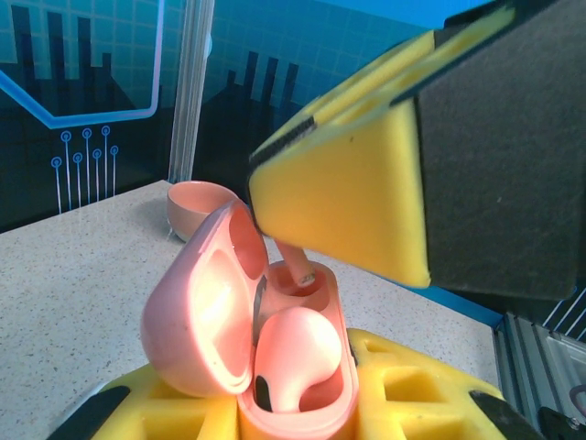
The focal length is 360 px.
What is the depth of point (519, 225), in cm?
6.6
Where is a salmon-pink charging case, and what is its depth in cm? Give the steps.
Position in the image: (206, 312)
Endpoints: (171, 267), (355, 409)
Span in pixels = sqrt((355 - 171)^2 + (409 - 267)^2) = 232 px
Actual span: about 3.8 cm
Distance from the camera = focal length * actual span / span in pixels = 360 * 3.8 / 232 = 5.9 cm
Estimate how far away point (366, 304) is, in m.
0.568
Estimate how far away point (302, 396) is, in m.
0.060
